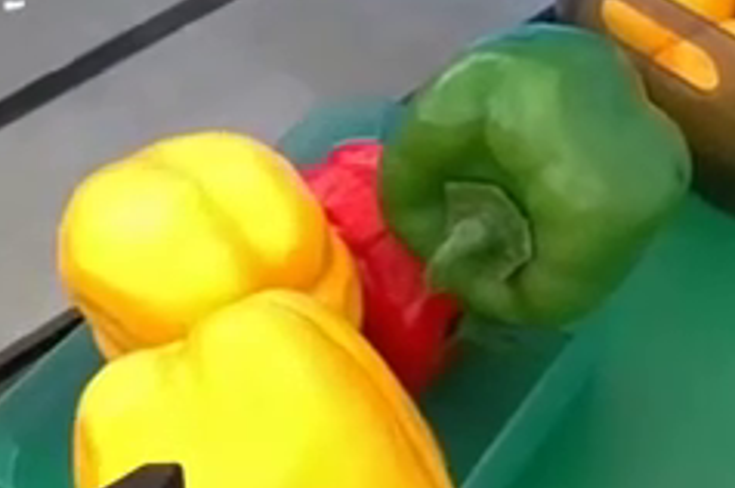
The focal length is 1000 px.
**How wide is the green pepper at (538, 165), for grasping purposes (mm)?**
~76 millimeters

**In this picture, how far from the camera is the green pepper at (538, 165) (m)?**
~0.246 meters

